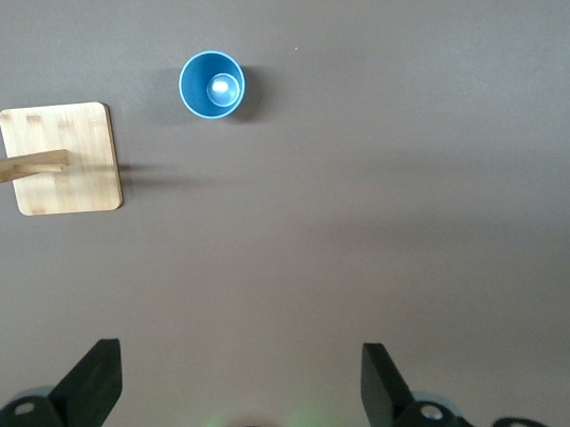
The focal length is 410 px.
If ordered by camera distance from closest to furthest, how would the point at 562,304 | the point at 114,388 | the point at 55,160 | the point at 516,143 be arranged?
the point at 114,388
the point at 55,160
the point at 516,143
the point at 562,304

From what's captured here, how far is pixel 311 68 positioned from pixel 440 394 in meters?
0.581

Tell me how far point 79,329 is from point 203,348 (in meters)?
0.211

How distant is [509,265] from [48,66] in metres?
0.761

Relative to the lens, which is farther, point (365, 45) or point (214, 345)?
point (214, 345)

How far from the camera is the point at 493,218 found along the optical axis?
2.095 feet

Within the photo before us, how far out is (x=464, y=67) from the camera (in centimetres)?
58.5

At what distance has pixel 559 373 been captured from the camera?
70.4 centimetres

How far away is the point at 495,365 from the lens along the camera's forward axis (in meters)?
0.699

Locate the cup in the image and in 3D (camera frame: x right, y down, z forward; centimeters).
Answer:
(213, 85), at (-10.4, -18.5, 58.3)

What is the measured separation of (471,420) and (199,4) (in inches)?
31.64

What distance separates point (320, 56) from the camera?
1.898ft

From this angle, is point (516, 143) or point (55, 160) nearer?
point (55, 160)

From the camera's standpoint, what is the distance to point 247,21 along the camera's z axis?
1.856 ft

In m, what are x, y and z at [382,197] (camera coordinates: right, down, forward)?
(0.147, -0.025, 0.627)

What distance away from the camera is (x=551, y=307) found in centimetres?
67.5

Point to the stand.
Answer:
(65,159)

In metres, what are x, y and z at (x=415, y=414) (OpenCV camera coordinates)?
(0.034, 0.052, 0.108)

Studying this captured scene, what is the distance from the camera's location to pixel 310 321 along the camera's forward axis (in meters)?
0.676
